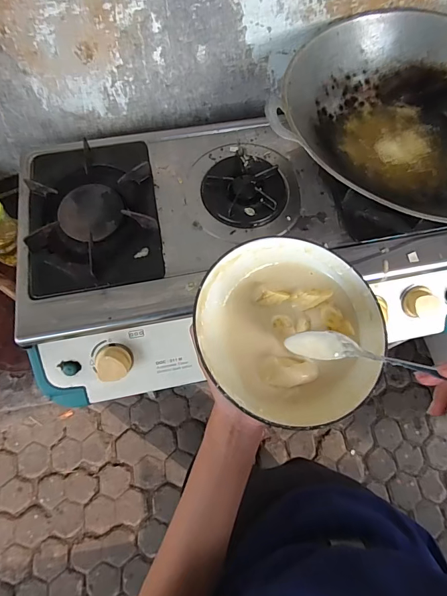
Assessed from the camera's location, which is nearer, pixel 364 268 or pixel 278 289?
pixel 278 289

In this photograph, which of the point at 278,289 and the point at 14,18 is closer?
the point at 278,289

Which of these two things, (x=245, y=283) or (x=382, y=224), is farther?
(x=382, y=224)

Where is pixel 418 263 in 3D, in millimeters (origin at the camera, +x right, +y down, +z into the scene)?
(293, -53, 562)

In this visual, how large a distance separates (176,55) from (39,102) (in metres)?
0.252

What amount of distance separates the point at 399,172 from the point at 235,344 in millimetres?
388

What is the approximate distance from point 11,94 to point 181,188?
327mm

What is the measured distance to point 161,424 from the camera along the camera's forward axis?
4.311 ft

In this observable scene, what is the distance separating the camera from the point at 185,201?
0.595 m

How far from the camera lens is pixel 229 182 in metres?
0.589

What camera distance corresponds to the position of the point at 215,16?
20.74 inches

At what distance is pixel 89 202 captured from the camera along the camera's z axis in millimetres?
571

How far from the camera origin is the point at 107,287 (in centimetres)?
54.1

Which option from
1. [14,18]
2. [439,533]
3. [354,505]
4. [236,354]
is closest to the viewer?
[236,354]

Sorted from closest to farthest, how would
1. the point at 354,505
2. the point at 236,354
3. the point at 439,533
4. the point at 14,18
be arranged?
the point at 236,354 → the point at 354,505 → the point at 14,18 → the point at 439,533

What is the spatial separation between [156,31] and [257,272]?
1.394 ft

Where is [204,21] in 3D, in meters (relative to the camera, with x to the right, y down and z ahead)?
(-0.029, -0.415, 0.532)

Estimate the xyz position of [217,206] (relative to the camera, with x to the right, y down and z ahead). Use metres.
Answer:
(-0.010, -0.147, 0.587)

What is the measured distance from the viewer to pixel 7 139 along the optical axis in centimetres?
68.2

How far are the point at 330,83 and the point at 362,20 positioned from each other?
10.1 cm

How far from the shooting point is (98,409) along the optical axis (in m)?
1.319

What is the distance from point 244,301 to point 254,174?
300 mm

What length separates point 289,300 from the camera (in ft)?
1.242
